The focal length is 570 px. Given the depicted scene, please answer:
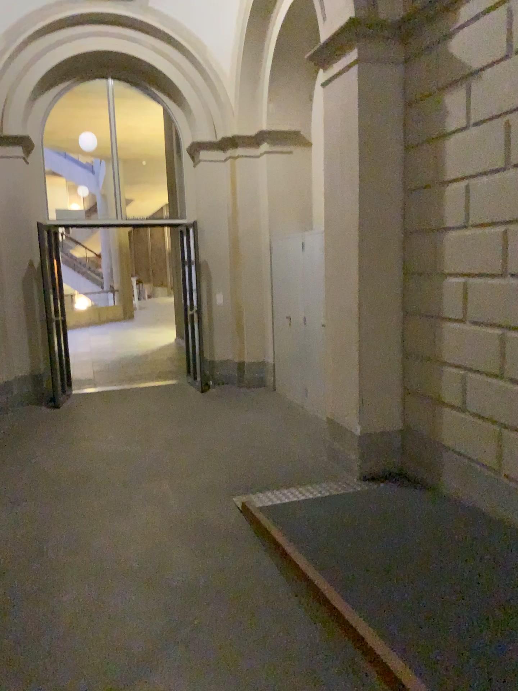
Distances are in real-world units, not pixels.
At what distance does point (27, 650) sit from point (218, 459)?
2.31 metres

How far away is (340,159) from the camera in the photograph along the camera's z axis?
13.0 ft

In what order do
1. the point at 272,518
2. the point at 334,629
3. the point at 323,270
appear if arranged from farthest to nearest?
the point at 323,270 > the point at 272,518 > the point at 334,629

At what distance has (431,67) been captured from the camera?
3.56 meters

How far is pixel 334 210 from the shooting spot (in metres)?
4.05

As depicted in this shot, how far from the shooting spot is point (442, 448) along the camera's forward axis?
3.77m

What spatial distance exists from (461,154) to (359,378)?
1.68 metres

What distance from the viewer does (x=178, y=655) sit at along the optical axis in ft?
7.75

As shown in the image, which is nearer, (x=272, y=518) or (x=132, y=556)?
(x=132, y=556)

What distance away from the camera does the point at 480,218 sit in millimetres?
3232

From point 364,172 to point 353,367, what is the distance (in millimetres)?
1376

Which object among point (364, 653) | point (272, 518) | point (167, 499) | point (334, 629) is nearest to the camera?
point (364, 653)

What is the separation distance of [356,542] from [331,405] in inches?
61.5

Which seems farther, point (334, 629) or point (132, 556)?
point (132, 556)

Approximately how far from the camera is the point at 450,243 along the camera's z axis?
3510 mm

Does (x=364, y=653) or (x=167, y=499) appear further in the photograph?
(x=167, y=499)

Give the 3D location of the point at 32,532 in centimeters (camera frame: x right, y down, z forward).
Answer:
(-137, 117, 347)

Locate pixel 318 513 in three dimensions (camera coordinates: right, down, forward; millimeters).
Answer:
(363, 1050, 3438)

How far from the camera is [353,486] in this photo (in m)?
4.04

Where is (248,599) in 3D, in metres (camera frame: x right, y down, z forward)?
(-0.05, 1.24, 2.73)

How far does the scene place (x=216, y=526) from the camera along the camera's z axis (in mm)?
3459

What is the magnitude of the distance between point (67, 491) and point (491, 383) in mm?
2916

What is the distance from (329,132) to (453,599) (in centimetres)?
304
